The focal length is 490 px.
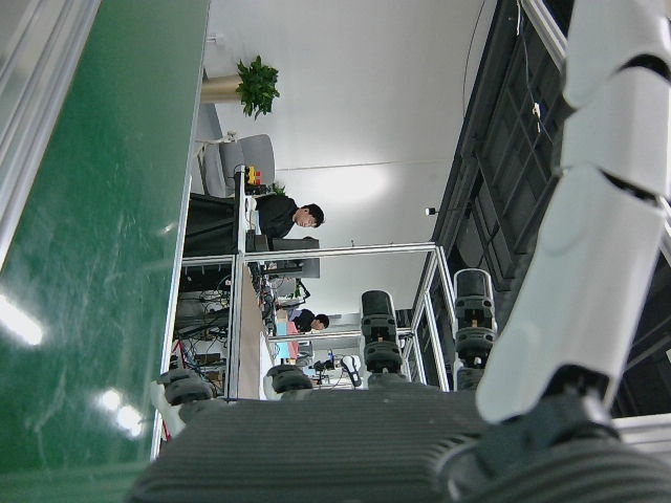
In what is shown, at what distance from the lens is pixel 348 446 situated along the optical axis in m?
0.092

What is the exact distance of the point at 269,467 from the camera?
0.293 feet

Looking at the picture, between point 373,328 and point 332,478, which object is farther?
point 373,328

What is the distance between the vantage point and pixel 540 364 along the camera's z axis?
0.087 metres

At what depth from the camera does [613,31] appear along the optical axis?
0.342ft

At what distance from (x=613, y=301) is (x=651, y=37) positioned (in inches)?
2.26

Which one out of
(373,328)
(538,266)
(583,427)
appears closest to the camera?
(583,427)

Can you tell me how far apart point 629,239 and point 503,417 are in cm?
4.0

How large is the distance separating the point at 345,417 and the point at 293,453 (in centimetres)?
1.4

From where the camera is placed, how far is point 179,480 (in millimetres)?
89

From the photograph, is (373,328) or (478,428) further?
(373,328)

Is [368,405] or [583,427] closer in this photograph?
[583,427]

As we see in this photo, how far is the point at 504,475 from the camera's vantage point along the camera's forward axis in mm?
78

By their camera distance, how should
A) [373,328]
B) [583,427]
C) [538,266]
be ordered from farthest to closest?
[373,328] > [538,266] > [583,427]

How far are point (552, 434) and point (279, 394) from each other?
0.145m

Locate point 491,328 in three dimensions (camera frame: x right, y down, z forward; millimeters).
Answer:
(69, 33, 217)

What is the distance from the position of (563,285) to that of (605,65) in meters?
0.054

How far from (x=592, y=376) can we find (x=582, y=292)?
1.5 cm

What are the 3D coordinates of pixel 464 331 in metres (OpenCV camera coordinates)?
(0.056, 0.033, 0.211)

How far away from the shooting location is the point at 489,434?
8.8 cm

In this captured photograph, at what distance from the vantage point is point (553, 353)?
0.280ft

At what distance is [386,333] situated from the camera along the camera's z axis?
23.6cm

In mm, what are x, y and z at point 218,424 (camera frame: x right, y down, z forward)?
(-24, 35, 100)
